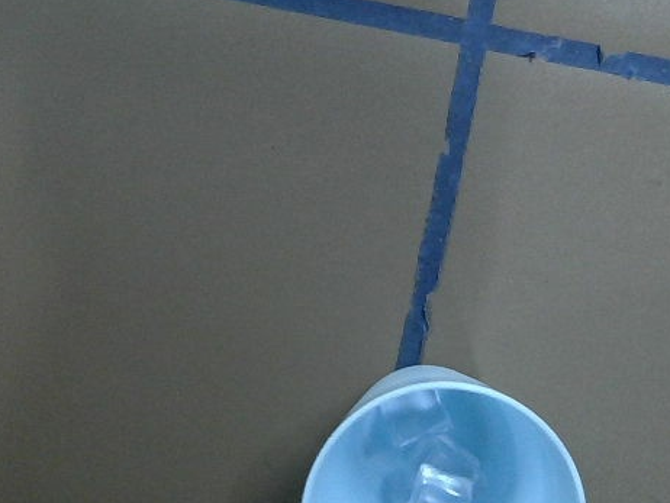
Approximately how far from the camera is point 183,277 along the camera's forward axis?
26.5 cm

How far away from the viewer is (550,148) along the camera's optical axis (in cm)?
25.3

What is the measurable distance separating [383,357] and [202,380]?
0.233ft

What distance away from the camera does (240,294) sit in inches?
10.37

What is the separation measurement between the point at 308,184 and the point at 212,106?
0.047m

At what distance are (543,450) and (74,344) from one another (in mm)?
181

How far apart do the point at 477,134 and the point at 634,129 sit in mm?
60

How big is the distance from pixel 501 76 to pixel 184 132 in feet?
0.404

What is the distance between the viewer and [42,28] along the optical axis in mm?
269

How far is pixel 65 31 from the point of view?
268 millimetres

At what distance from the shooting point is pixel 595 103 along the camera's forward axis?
25.1 cm

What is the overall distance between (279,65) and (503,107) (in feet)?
0.287

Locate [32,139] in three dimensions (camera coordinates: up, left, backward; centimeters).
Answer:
(4.3, 11.6, -26.9)

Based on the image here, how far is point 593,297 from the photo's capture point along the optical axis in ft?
0.826

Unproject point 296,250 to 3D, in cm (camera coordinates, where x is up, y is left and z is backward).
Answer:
(0.1, 1.5, -26.1)

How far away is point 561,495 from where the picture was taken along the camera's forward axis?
18.5 cm

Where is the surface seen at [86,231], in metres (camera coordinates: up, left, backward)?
(0.008, 0.096, -0.268)

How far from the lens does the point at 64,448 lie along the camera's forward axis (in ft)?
0.884
